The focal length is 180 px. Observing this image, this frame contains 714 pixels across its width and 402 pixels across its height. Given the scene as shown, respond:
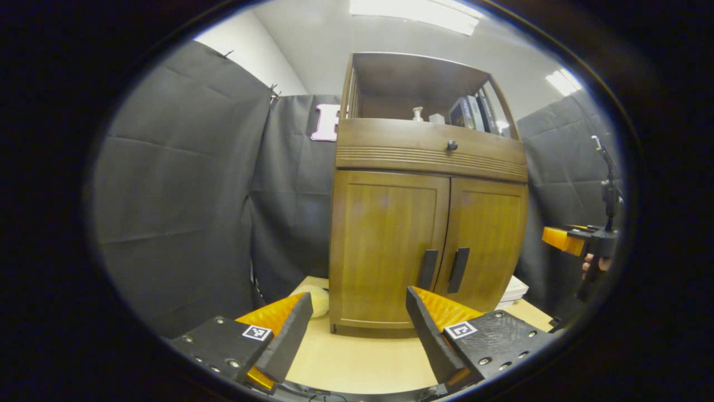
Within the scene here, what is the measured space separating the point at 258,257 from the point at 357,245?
0.867m

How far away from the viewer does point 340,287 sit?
0.437 m

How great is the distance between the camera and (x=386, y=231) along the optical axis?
427 mm

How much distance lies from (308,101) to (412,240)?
109.6 centimetres

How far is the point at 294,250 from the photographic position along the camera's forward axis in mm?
944

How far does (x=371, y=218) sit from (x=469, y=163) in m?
0.315

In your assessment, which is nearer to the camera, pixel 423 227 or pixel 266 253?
pixel 423 227

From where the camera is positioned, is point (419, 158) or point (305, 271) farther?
point (305, 271)

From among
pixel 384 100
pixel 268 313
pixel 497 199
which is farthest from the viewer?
pixel 384 100

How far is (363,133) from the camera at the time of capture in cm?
43.7

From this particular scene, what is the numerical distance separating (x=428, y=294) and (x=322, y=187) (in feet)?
2.809

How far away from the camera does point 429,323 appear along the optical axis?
0.257 feet

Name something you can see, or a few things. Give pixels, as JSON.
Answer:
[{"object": "small square black-and-white marker", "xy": [460, 330]}, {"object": "shoe cabinet", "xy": [427, 223]}]

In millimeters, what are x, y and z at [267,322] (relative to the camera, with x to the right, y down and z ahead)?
(-56, 85, 79)

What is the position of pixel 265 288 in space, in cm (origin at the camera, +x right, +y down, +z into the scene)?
(-61.1, 65.3, 97.2)

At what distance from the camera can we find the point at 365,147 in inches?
17.20

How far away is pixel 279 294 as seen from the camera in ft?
3.158

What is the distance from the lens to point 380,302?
0.422 m
